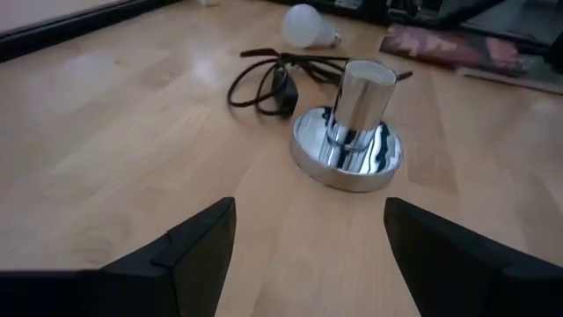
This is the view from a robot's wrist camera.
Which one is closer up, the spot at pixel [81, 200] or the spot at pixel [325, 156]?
spot at pixel [81, 200]
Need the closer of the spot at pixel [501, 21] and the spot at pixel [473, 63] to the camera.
spot at pixel [473, 63]
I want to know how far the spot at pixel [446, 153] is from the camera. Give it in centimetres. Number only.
28.6
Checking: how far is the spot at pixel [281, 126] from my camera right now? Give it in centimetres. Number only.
28.2
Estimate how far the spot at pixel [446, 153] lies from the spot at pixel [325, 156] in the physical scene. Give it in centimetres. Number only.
14.2
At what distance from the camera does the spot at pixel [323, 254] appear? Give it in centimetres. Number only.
18.1
